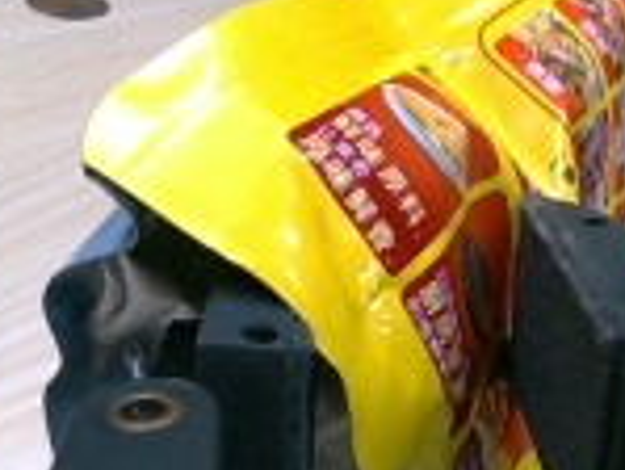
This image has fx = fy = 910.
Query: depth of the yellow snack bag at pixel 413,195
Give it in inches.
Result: I'd say 4.0 inches.
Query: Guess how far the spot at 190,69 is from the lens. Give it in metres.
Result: Somewhere near 0.101 metres.
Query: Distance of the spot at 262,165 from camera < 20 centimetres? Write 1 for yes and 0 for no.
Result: 1
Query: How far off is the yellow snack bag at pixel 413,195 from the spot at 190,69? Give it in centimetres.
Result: Looks like 2.8 centimetres.
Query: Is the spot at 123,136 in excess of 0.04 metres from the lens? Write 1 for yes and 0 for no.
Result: 1
